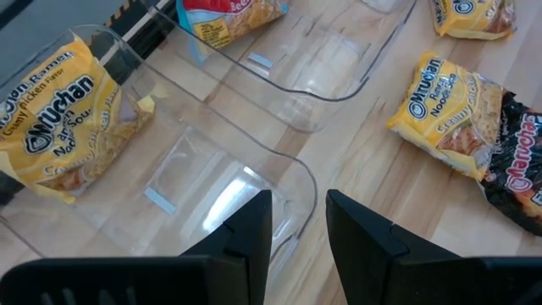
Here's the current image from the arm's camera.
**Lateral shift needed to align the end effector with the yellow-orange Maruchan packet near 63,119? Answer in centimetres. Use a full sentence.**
The left/right gap between the gripper fingers and the yellow-orange Maruchan packet near 63,119 measures 18.5 centimetres to the left.

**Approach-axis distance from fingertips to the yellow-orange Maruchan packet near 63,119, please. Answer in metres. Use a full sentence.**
The yellow-orange Maruchan packet near 63,119 lies ahead of the gripper tips, along the gripper axis, by 0.124 metres.

